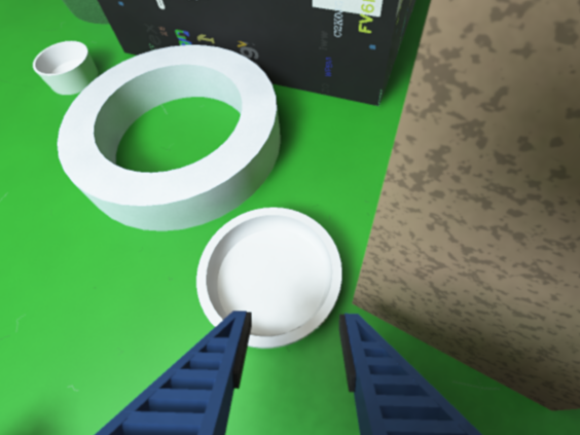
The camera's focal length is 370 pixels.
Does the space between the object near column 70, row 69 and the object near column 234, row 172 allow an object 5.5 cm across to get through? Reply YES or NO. NO
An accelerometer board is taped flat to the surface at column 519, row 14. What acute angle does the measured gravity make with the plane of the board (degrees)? 0
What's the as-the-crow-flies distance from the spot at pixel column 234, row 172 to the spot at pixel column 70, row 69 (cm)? 14.1
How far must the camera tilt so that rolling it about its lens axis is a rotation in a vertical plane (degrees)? 61
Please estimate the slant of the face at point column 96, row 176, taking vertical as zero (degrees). 90
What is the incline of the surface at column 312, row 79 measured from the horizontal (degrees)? 90
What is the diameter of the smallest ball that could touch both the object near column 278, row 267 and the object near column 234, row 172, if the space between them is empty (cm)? 1.2
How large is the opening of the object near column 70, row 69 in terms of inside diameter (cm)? 3.1
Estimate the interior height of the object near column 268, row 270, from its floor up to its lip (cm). 1.0
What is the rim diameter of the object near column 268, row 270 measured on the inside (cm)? 5.2
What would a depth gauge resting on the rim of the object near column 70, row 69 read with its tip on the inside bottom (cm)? 1.2
